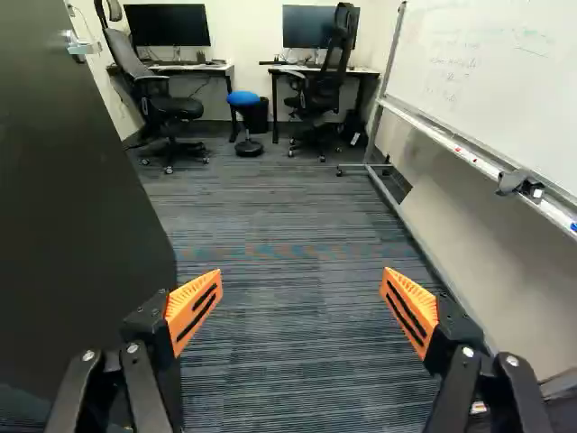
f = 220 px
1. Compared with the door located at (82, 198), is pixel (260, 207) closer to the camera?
no
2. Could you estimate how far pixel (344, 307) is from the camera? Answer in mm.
1071 millimetres
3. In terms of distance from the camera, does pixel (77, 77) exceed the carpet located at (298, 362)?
no
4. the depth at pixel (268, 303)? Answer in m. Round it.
1.07 metres
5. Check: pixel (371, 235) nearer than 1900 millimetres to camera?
yes
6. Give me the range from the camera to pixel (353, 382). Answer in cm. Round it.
83 centimetres
